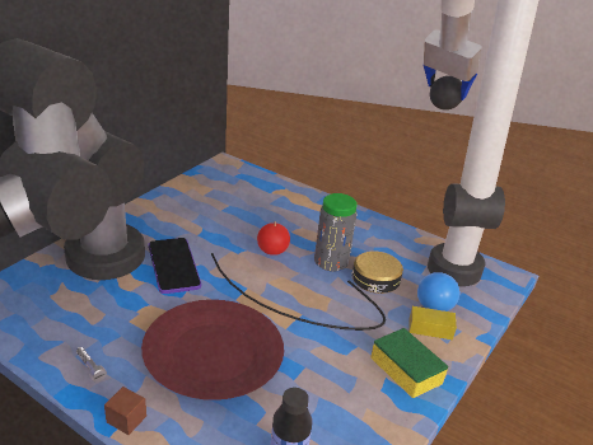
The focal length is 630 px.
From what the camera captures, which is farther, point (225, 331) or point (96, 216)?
point (225, 331)

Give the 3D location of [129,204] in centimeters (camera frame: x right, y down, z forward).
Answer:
(-34.4, -3.9, 128.2)

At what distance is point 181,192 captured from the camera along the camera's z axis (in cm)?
133.8

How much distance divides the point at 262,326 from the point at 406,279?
0.302m

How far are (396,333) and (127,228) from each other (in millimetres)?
519

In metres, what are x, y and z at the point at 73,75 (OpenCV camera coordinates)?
(-0.304, -0.201, 0.850)

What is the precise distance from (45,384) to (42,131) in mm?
355

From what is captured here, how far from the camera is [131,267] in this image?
1.084 m

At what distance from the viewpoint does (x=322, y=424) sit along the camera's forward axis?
33.70 inches

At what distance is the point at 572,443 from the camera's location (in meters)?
1.876

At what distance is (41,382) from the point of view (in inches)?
34.01

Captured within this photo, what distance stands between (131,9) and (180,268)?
46.6 centimetres

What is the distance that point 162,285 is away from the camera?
1059 millimetres

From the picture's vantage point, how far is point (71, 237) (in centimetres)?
82.9

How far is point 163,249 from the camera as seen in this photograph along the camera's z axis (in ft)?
3.757
